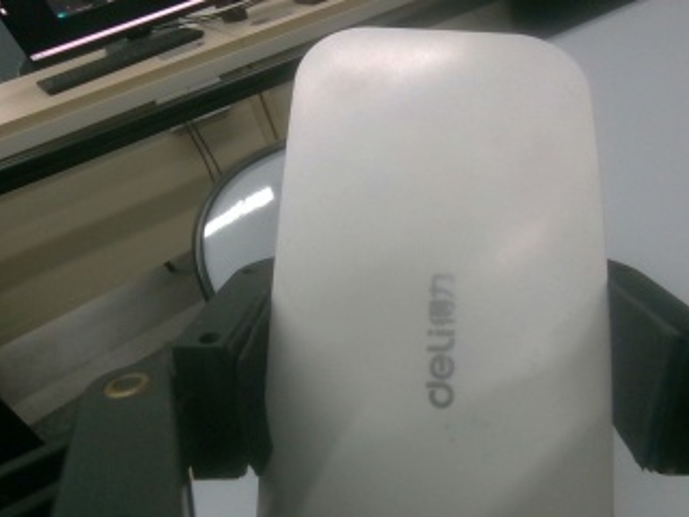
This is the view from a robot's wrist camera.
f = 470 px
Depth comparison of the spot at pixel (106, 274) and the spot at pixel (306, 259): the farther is the spot at pixel (106, 274).
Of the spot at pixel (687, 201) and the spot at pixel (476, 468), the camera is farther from the spot at pixel (687, 201).
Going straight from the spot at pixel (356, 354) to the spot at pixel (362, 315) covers 7 mm.
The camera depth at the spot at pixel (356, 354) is 83 mm.
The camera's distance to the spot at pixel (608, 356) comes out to 82 mm.
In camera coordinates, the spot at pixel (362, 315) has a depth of 84 mm.
